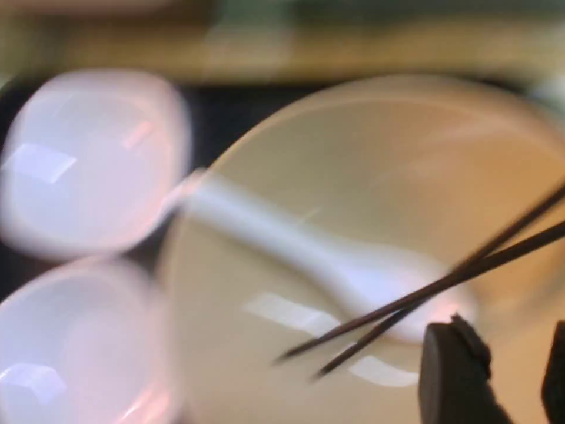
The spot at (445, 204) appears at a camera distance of 27.5 centimeters.
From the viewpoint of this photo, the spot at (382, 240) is 29.7 centimeters away.
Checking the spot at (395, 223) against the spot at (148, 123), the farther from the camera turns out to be the spot at (148, 123).
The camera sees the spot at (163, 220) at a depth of 34.4 centimeters.
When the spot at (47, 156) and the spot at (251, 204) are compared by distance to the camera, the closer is the spot at (251, 204).
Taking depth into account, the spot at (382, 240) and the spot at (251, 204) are 7.6 centimeters apart.
